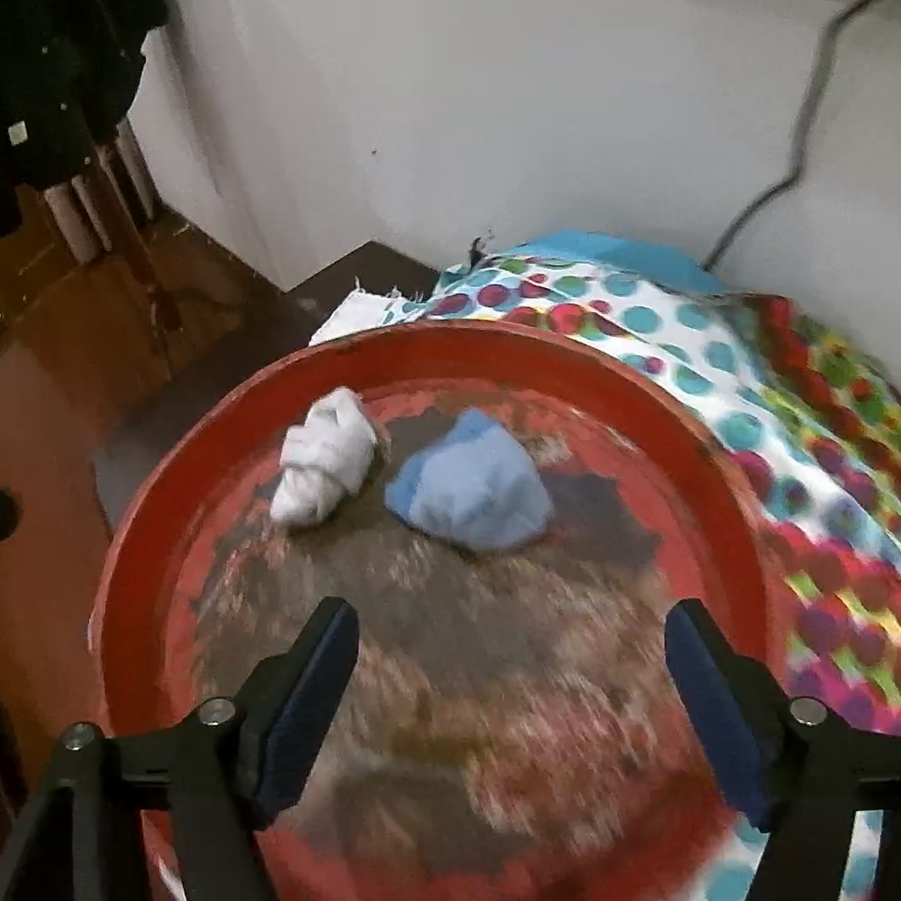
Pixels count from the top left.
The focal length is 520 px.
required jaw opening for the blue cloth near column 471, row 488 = 5.9 cm.
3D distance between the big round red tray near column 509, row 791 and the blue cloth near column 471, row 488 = 13.2 cm.
